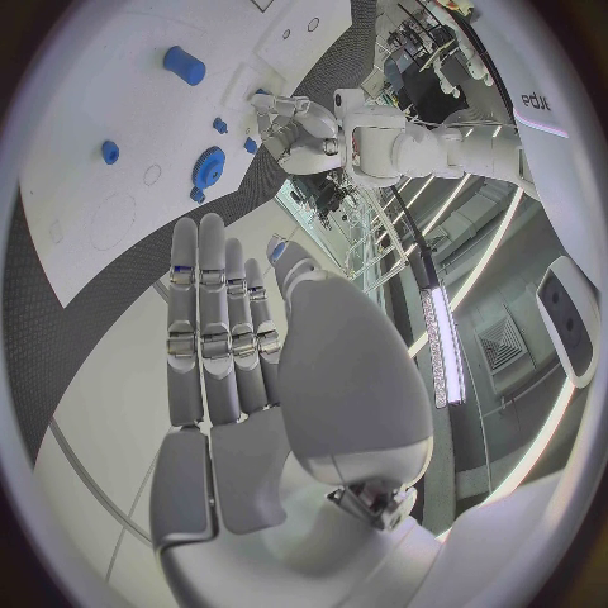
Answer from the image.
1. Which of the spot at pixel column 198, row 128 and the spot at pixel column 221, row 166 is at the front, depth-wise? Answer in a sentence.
In the comparison between the spot at pixel column 198, row 128 and the spot at pixel column 221, row 166, the closer to the camera is the spot at pixel column 198, row 128.
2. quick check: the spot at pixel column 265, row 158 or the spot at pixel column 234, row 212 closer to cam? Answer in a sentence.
Between the spot at pixel column 234, row 212 and the spot at pixel column 265, row 158, the nearer to the camera turns out to be the spot at pixel column 265, row 158.
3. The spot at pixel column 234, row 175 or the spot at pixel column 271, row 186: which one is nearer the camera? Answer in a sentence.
In this photo, of the spot at pixel column 234, row 175 and the spot at pixel column 271, row 186, the one closer to the camera is the spot at pixel column 234, row 175.
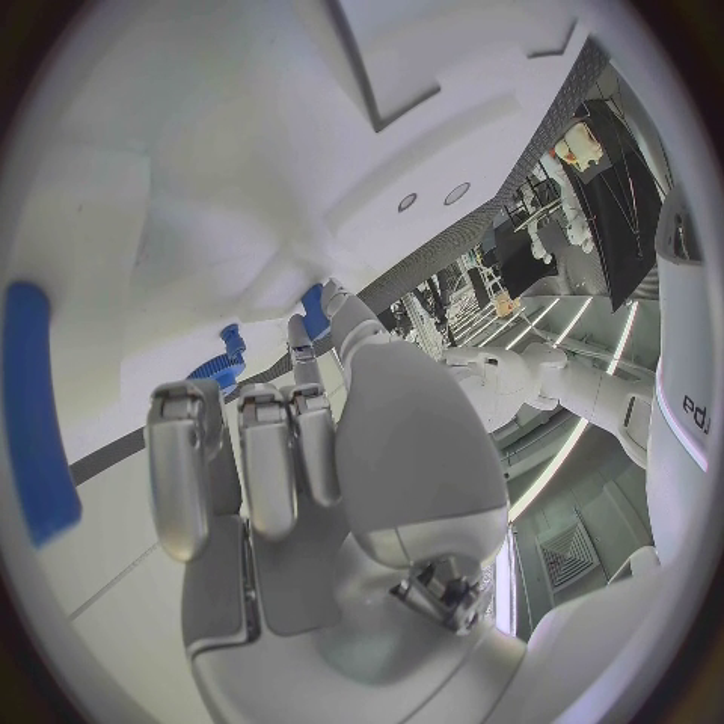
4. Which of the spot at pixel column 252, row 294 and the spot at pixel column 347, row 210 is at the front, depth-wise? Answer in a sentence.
In the comparison between the spot at pixel column 252, row 294 and the spot at pixel column 347, row 210, the closer to the camera is the spot at pixel column 347, row 210.
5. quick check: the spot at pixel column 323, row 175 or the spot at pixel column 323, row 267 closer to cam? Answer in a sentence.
Between the spot at pixel column 323, row 267 and the spot at pixel column 323, row 175, the nearer to the camera turns out to be the spot at pixel column 323, row 175.
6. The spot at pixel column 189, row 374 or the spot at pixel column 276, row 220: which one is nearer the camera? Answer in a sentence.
In this photo, of the spot at pixel column 189, row 374 and the spot at pixel column 276, row 220, the one closer to the camera is the spot at pixel column 276, row 220.
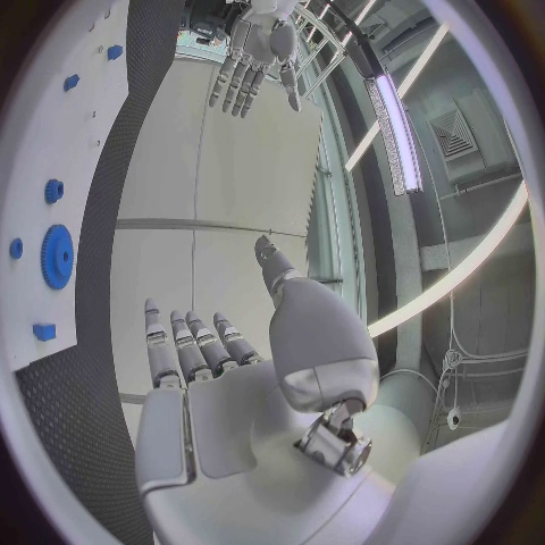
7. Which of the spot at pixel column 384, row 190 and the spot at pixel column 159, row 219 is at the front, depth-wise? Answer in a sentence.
In the comparison between the spot at pixel column 384, row 190 and the spot at pixel column 159, row 219, the closer to the camera is the spot at pixel column 159, row 219.
